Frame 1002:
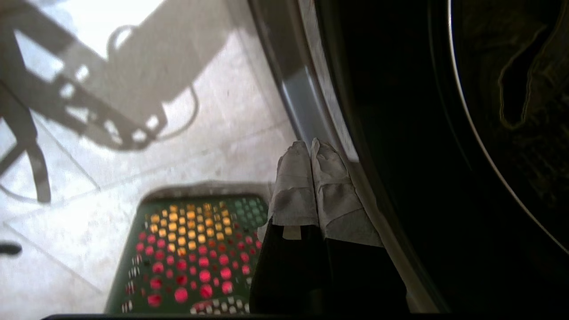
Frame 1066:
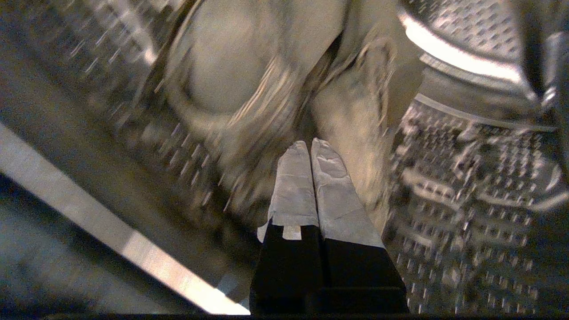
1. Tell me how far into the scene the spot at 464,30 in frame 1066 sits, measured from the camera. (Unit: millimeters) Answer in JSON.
{"value_mm": 343}
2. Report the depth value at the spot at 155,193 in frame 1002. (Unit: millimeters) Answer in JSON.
{"value_mm": 653}
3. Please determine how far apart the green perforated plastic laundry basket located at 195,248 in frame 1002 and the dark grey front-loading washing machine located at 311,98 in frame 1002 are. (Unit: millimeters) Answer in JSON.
{"value_mm": 418}
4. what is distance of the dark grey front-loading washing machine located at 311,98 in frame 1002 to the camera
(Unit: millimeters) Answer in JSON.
{"value_mm": 255}
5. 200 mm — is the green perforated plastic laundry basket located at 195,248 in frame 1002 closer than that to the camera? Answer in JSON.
{"value": false}
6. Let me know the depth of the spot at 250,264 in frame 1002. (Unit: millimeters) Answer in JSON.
{"value_mm": 536}
